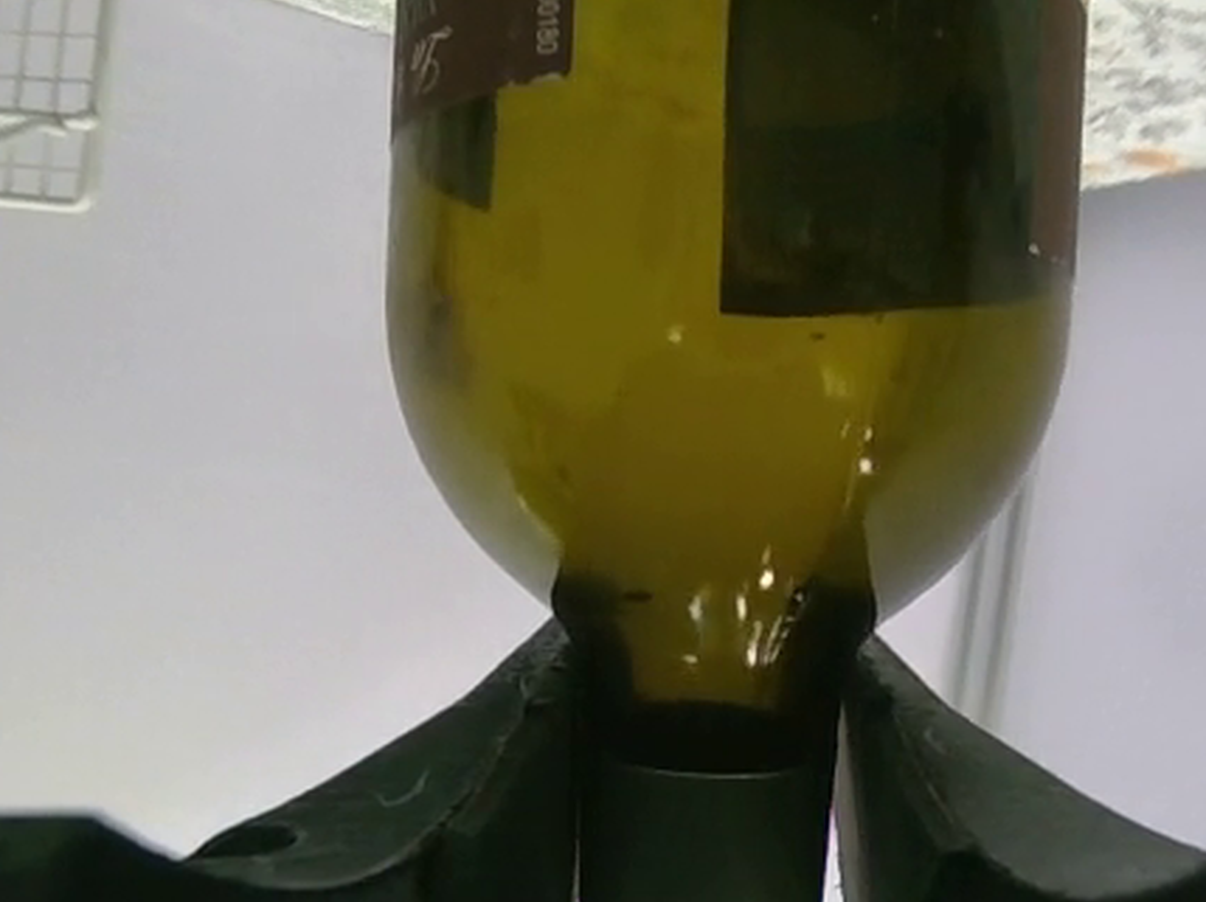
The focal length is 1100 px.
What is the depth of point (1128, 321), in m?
0.72
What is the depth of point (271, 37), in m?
0.54
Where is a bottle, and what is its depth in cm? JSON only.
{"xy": [737, 88], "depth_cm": 9.6}
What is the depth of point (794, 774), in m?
0.11
